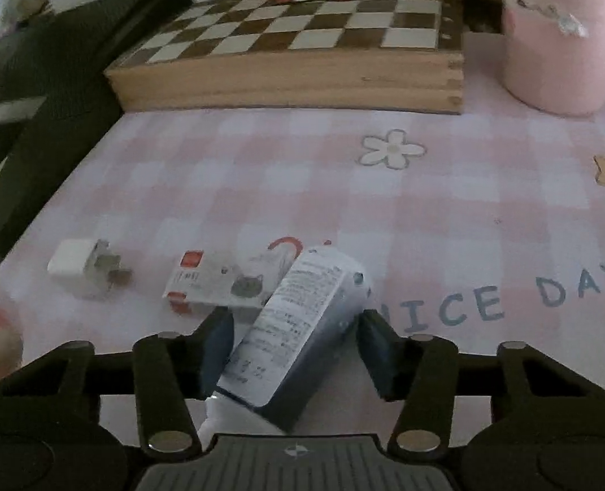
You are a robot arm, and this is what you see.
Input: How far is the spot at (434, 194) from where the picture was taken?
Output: 21.2cm
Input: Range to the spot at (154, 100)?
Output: 32.0cm
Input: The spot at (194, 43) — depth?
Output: 30.0cm
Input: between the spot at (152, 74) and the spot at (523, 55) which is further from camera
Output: the spot at (152, 74)
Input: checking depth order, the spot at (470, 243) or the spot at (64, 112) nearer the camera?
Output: the spot at (470, 243)
